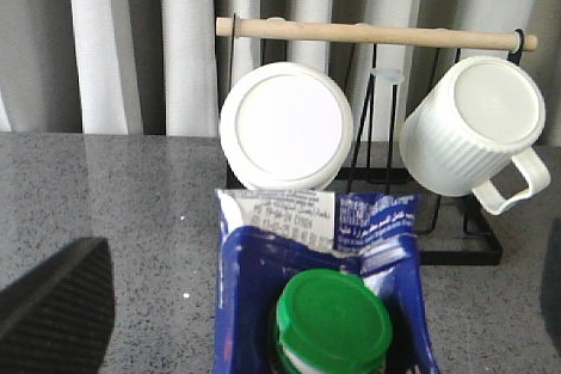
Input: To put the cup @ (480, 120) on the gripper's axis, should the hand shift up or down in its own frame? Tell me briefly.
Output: Shift down.
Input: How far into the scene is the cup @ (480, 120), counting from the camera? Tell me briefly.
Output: Looks like 393mm.
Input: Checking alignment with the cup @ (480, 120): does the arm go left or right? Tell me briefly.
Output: Right, judging by the image.
